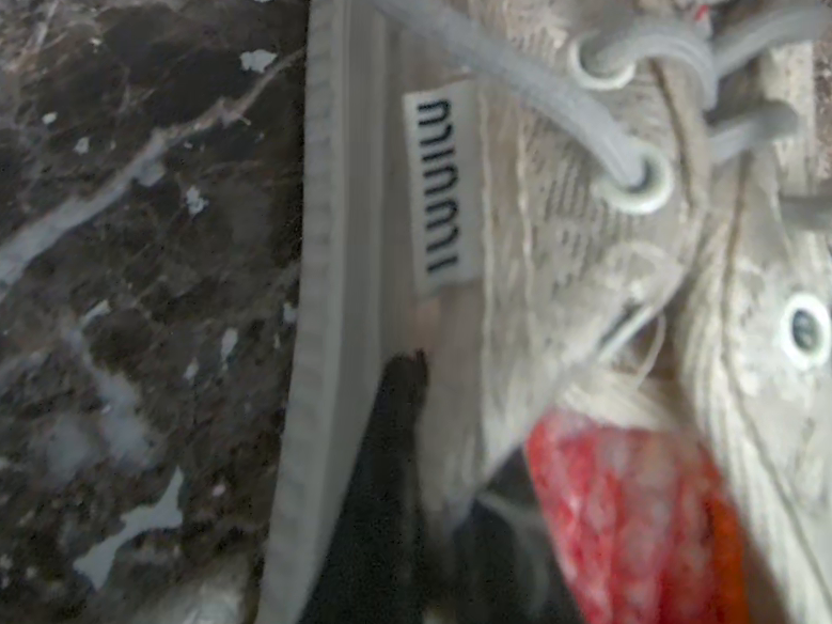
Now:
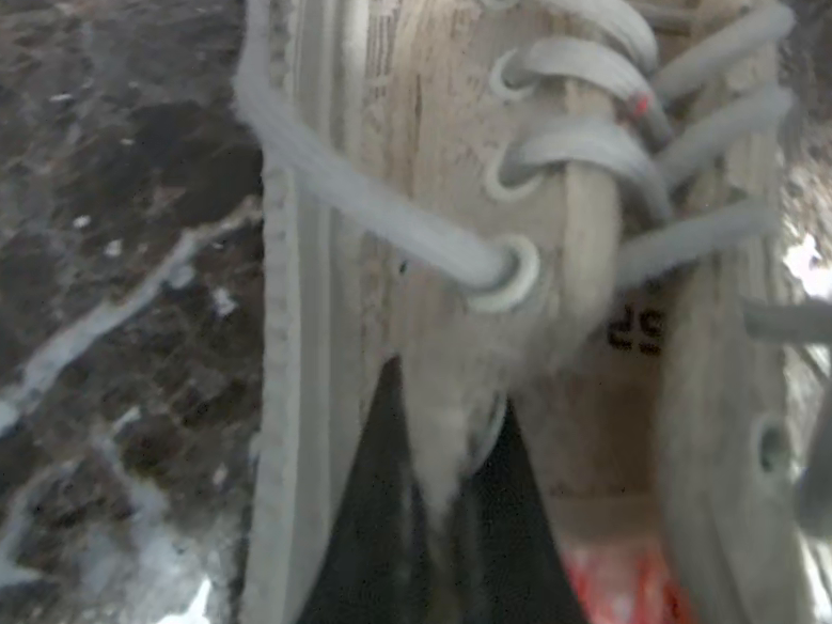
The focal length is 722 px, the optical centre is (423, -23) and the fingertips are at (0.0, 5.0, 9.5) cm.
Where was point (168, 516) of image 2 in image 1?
[138, 409]
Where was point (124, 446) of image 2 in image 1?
[93, 338]
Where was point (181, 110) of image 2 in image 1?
[150, 12]
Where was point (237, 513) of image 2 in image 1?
[209, 408]
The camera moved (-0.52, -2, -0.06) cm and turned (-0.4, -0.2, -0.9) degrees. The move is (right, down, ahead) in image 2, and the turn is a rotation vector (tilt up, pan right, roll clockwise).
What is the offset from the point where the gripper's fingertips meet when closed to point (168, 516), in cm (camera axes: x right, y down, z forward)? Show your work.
Match in image 1: (138, 409)
Lens distortion: small
Corrected for the turn = (138, 409) rotated by (0.4, 0.2, 0.9) degrees = (135, 397)
Parallax in y = 397 - 516 = -119 px
Pixels from centre = 397 - (-23) = 420 px
Depth = (focal length × move down - pixels from centre × move ahead) / parallax = (722 × (-2) - 420 × (-0.06)) / (-119) = (-1444 - (-25.2)) / (-119) = -1418.8 / (-119) = 11.9 cm
Right of the camera ≈ -4.2 cm
Down from the camera ≈ 8.4 cm
From the fingertips = (right, down, depth) - fingertips = (-4.2, 8.4, 11.9) - (0.0, 5.0, 9.5) = (-4.2, 3.4, 2.4) cm
Between the fingers? no
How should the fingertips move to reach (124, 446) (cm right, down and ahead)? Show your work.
Match in image 1: (93, 338)
Lens distortion: small
Corrected for the turn = (93, 338) rotated by (0.4, 0.2, 0.9) degrees = (92, 326)
Parallax in y = 326 - 446 = -120 px
Pixels from centre = 326 - (-23) = 349 px
Depth = (focal length × move down - pixels from centre × move ahead) / parallax = (722 × (-2) - 349 × (-0.06)) / (-120) = (-1444 - (-20.94)) / (-120) = -1423.06 / (-120) = 11.9 cm
Right of the camera ≈ -4.9 cm
Down from the camera ≈ 7.3 cm
From the fingertips = (right, down, depth) - fingertips = (-4.9, 7.3, 11.9) - (0.0, 5.0, 9.5) = (-4.9, 2.3, 2.4) cm
Between the fingers? no
